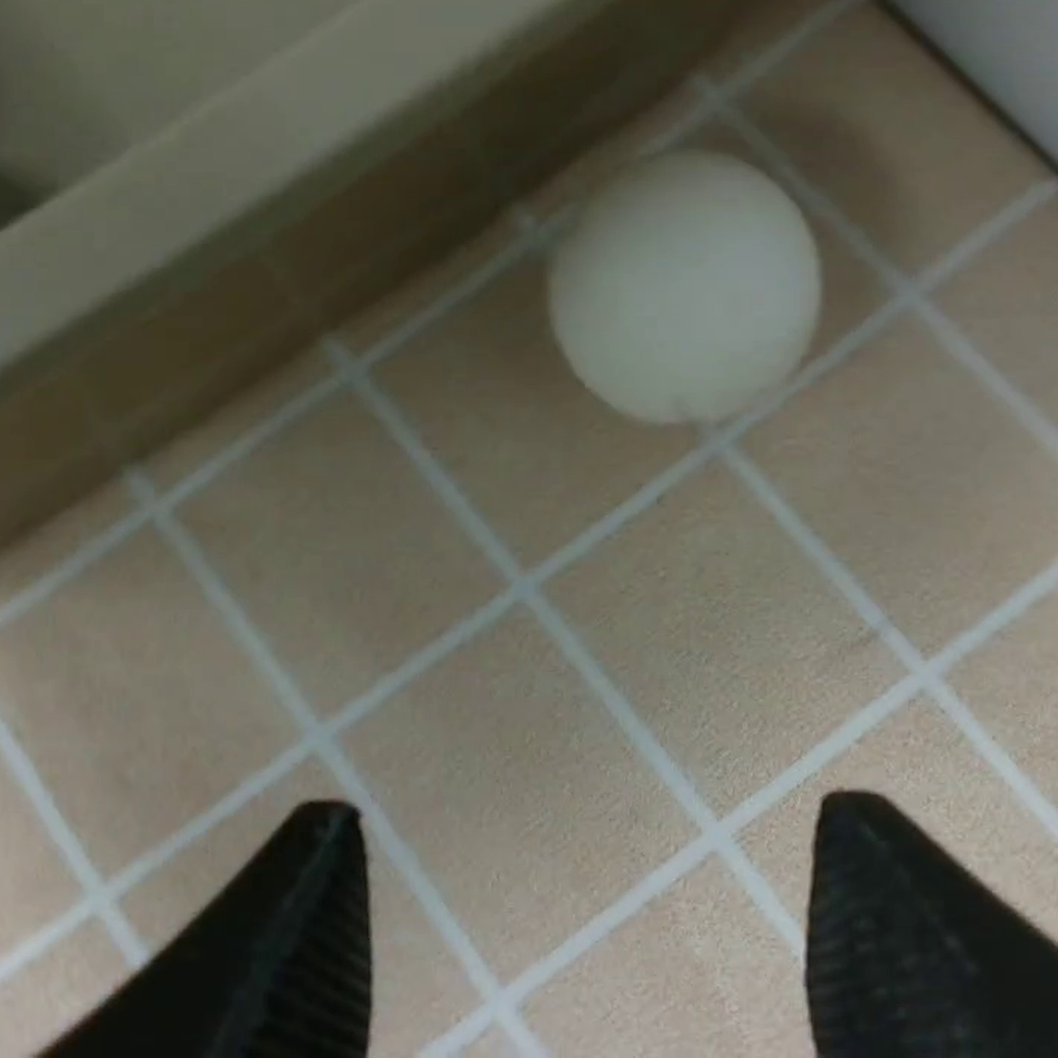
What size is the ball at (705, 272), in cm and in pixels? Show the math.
Actual size ≈ 4.0 cm
Endpoints: (573, 371), (796, 206)
Size in the image = √((796 - 573)² + (371 - 206)²) = 277 px
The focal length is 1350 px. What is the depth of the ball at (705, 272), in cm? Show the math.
Depth = focal length · actual size / size in the image = 1350 · 4.0 / 277 = 19.5 cm
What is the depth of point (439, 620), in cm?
20.6
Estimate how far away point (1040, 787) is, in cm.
19.2
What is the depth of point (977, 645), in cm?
19.8
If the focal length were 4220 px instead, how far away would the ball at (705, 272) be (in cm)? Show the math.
Depth = focal length · actual size / size in the image = 4220 · 4.0 / 277 = 60.9 cm
